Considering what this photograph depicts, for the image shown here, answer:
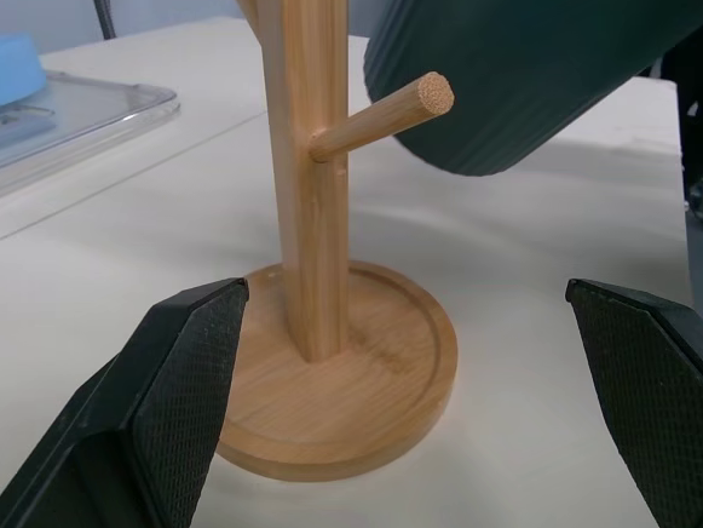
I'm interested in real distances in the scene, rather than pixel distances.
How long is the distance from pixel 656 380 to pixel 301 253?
0.398 ft

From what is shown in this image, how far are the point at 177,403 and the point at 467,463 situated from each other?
0.142 m

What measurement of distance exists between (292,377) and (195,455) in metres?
0.129

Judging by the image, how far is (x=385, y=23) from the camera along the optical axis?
173mm

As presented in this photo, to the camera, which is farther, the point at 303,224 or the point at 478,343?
the point at 478,343

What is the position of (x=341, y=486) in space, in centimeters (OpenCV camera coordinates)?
(-0.3, 8.1, 17.3)

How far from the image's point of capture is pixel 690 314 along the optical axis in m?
0.074

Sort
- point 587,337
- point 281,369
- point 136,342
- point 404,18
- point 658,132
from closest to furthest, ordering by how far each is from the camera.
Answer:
point 136,342
point 587,337
point 404,18
point 281,369
point 658,132

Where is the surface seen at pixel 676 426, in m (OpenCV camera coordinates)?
(0.046, 0.023, 0.066)

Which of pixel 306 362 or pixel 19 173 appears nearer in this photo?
pixel 306 362

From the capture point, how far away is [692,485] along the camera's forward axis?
0.204 ft

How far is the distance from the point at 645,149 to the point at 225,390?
46.8 centimetres

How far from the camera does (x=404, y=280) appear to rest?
24.8cm

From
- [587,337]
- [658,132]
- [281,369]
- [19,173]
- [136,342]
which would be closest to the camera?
[136,342]

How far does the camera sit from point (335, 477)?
175mm

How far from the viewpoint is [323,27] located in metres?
0.139

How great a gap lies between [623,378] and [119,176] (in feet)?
1.208

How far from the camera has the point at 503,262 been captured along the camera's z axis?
11.15 inches

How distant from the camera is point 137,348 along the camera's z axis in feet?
0.224

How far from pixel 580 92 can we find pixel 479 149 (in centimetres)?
4.1

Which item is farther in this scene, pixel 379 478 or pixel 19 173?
pixel 19 173

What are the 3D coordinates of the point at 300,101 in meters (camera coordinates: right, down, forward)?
(-0.016, -0.050, 0.147)

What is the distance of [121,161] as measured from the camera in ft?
1.247
